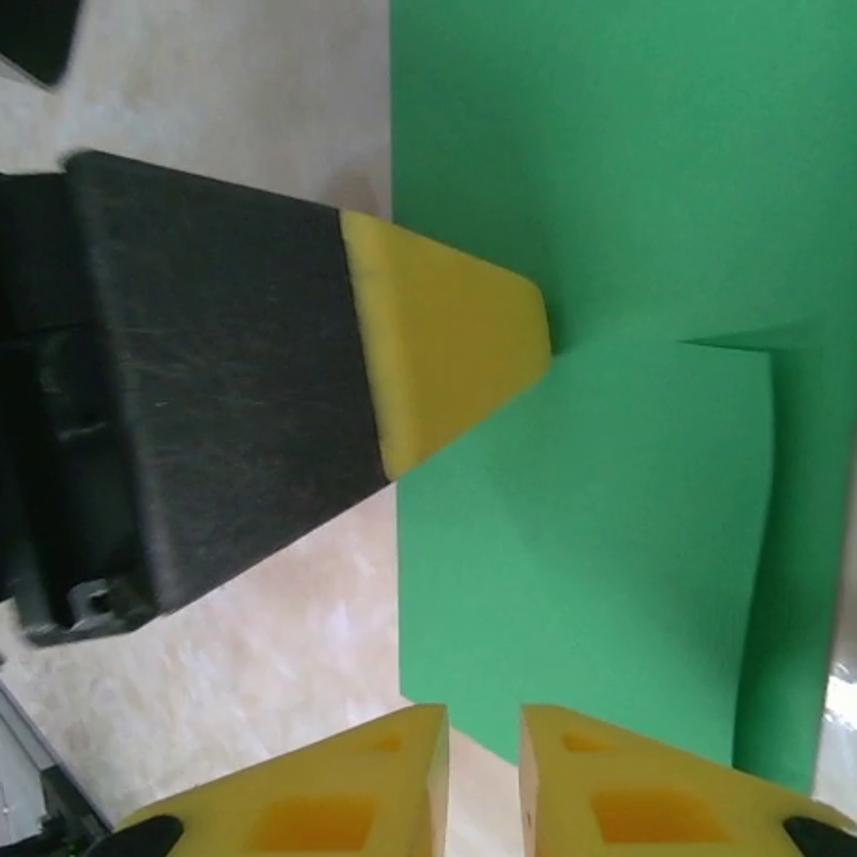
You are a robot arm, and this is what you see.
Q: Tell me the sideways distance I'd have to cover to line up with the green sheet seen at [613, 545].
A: Roughly 2.2 centimeters to the right.
